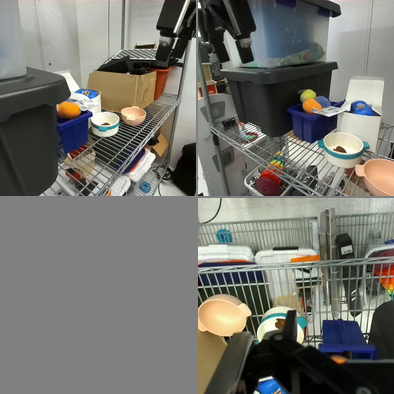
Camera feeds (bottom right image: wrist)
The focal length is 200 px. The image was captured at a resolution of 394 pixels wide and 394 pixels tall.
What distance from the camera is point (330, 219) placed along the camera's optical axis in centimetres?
92.9

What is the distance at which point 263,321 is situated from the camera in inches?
20.50

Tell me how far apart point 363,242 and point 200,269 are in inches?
31.65

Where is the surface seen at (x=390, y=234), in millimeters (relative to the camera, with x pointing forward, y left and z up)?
(1016, -499, 325)

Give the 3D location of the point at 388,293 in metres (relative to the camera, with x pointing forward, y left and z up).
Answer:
(0.939, -0.453, 0.014)

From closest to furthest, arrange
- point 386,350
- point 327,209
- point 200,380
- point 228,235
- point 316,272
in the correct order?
point 386,350
point 200,380
point 316,272
point 327,209
point 228,235

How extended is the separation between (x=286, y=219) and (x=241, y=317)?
0.663m

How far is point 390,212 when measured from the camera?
38.25 inches

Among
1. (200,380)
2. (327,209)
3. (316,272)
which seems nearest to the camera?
(200,380)

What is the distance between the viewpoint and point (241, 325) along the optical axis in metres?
0.549

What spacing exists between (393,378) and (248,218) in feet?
3.664

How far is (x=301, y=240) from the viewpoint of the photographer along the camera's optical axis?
1.077 meters

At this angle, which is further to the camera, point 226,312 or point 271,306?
point 271,306

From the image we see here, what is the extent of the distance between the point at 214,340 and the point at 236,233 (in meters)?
0.686

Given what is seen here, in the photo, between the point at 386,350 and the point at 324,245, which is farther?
the point at 324,245

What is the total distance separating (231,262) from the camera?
91.2 centimetres

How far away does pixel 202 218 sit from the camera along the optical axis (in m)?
1.102

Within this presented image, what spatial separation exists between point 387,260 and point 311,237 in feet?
2.017

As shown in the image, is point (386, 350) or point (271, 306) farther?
point (271, 306)

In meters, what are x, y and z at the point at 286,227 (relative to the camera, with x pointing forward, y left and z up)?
(1.051, 0.045, 0.355)

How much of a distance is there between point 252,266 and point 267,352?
1.433ft

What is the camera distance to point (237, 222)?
105.6cm

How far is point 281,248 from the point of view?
90.9 cm
